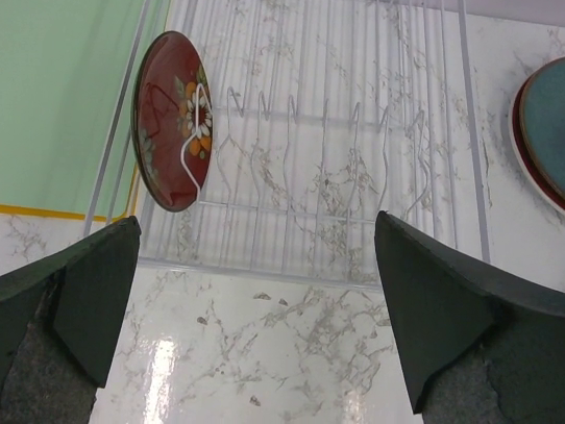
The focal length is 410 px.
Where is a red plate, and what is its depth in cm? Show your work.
Pixel: (165, 131)
Endpoints: (172, 31), (172, 210)
Size in the image = 210 − 31 = 179 px
Physical size ≈ 15.2 cm
Distance from the camera = focal length × physical size ÷ size in the image = 410 × 15.2 ÷ 179 = 34.8 cm
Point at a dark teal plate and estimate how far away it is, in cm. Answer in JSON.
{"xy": [554, 100], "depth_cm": 46.6}
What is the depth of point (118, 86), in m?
0.462
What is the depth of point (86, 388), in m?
0.105
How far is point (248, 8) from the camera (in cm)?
52.3
